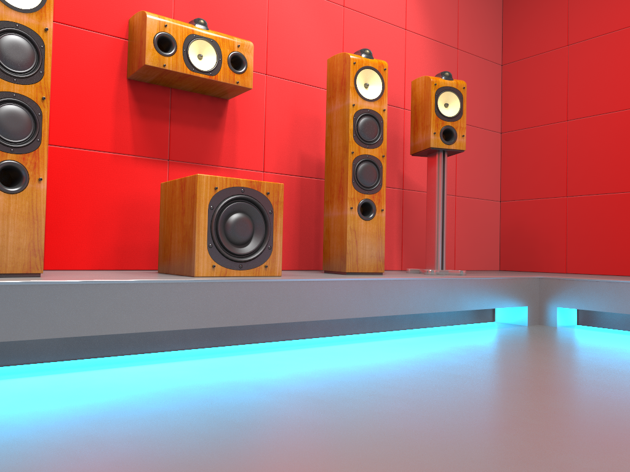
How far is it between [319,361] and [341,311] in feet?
1.11

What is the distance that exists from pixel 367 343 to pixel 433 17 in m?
2.40

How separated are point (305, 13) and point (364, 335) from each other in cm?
176

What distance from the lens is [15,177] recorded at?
65.5 inches

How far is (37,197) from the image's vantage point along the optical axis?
5.46ft

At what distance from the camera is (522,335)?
2.41 m

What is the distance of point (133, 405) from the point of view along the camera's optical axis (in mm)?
1193

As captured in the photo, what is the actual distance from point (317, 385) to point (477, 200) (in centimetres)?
271

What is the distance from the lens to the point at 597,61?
11.3 feet

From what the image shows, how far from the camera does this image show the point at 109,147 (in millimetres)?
2314

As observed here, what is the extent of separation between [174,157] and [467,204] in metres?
2.10

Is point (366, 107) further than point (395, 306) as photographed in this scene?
Yes

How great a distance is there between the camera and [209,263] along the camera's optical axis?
6.28ft

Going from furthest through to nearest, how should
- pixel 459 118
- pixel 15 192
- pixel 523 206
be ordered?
pixel 523 206, pixel 459 118, pixel 15 192

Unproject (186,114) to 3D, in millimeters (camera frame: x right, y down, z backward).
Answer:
(-596, -562, -2522)

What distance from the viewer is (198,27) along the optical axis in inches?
91.6

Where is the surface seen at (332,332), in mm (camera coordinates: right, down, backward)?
(73, 400, -2269)

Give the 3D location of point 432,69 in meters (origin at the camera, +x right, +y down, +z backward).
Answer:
(0.76, -1.08, -3.54)

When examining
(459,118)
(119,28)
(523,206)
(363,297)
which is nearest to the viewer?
(363,297)

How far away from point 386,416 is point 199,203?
105 centimetres

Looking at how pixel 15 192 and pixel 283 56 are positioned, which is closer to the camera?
pixel 15 192

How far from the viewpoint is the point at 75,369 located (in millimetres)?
1540

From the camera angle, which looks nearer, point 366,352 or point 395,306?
point 366,352
